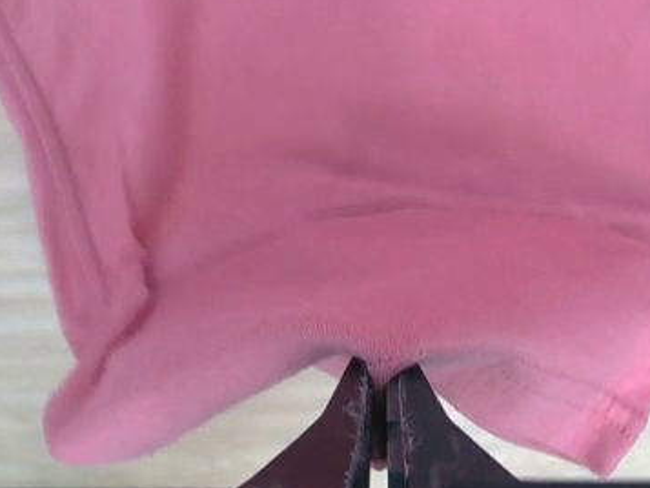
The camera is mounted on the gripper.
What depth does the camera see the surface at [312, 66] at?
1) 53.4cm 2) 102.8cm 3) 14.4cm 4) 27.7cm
4)
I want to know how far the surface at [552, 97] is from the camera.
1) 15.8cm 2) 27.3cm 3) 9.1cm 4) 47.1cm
2)
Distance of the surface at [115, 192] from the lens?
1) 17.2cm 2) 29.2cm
2)
